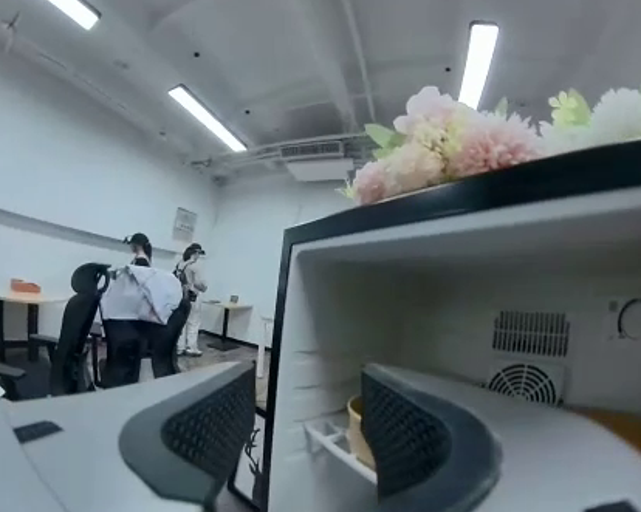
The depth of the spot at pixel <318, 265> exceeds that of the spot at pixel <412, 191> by 11.0 cm.
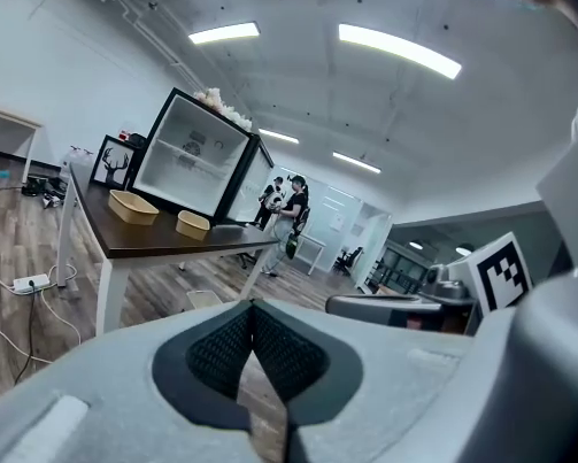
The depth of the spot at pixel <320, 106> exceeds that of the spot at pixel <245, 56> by 107.3 cm.
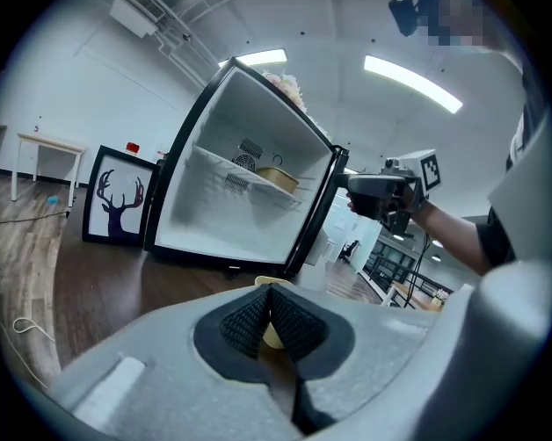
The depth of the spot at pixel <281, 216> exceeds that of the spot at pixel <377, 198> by 30.9 cm.
